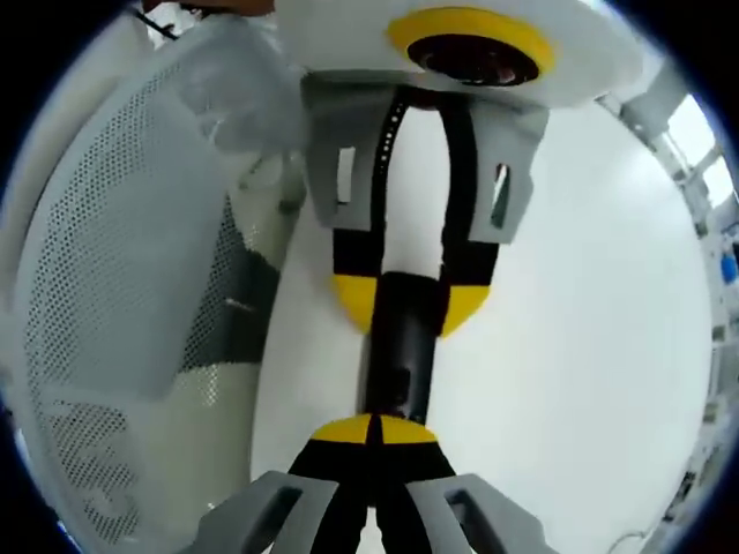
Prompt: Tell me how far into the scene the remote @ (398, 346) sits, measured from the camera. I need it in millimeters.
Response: The remote @ (398, 346) appears at a camera distance of 138 mm.

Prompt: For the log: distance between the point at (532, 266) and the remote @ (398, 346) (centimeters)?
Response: The straight-line distance between the point at (532, 266) and the remote @ (398, 346) is 12.5 cm.

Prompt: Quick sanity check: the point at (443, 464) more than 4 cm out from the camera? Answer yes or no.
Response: yes

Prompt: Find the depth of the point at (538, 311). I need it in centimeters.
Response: The point at (538, 311) appears at a camera distance of 15.4 cm.

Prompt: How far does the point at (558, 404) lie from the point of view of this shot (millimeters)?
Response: From the viewpoint of this photo, the point at (558, 404) is 138 mm away.

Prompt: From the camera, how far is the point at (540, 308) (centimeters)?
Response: The point at (540, 308) lies at roughly 15.4 cm from the camera.

